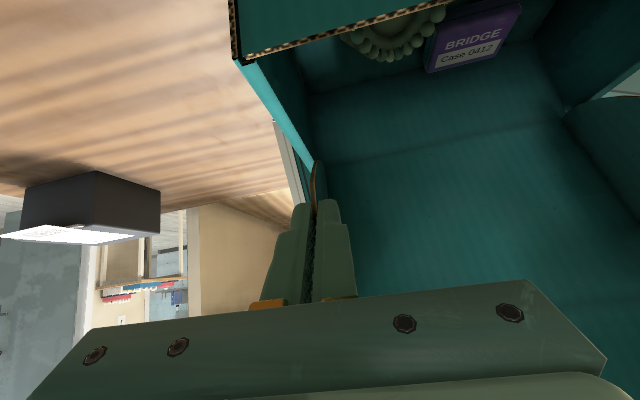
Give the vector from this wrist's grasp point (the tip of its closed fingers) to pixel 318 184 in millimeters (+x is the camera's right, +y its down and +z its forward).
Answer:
(0, -19, 16)

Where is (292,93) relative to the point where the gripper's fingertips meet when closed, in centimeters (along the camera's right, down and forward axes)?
(-1.7, -8.1, 2.5)

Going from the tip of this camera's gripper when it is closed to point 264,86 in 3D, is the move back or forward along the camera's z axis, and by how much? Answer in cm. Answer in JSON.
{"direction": "back", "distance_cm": 2.6}

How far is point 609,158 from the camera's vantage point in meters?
0.174

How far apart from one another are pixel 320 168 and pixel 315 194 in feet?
0.182

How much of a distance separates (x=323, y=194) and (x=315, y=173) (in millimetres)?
28

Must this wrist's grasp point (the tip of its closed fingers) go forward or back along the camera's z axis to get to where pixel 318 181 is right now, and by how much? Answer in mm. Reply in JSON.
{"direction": "forward", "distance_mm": 19}

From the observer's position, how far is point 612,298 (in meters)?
0.150

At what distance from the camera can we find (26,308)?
88.11 inches

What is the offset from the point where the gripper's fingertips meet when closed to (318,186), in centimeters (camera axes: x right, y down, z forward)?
(0.0, -1.8, 1.4)

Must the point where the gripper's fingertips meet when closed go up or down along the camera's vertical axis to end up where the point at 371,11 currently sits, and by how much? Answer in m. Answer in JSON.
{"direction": "up", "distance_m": 0.082}

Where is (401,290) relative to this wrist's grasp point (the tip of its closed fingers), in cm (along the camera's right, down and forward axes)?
(5.6, 5.1, 2.4)

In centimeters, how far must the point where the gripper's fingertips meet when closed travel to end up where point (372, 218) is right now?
6.8

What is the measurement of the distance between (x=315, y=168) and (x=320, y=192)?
0.052 feet

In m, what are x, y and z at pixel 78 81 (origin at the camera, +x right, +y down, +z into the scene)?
(-0.189, -0.093, 0.207)

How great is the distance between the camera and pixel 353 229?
0.205 meters

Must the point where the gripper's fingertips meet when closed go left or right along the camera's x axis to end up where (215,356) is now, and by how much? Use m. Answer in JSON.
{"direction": "left", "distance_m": 0.021}

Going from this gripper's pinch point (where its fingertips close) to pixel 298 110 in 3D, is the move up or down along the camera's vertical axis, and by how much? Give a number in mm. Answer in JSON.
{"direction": "up", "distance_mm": 73}

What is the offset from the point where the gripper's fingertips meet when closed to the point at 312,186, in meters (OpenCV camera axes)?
(-0.003, -0.017, -0.002)

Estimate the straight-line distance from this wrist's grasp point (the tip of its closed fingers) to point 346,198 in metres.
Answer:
0.071
